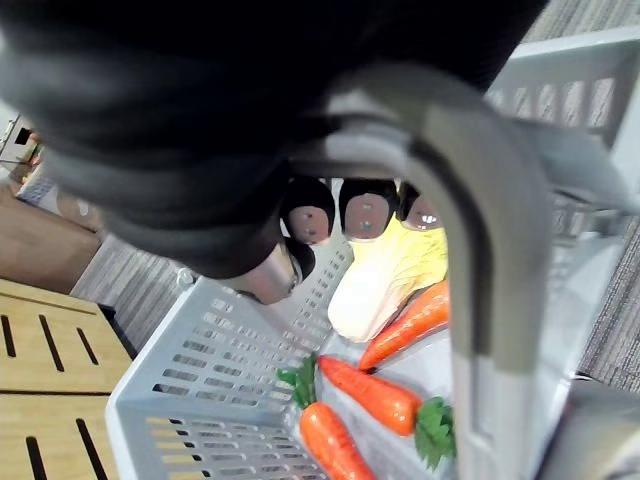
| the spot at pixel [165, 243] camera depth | 2.6 inches |
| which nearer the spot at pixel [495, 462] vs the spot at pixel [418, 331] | the spot at pixel [495, 462] |
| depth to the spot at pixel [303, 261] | 4.5 inches |
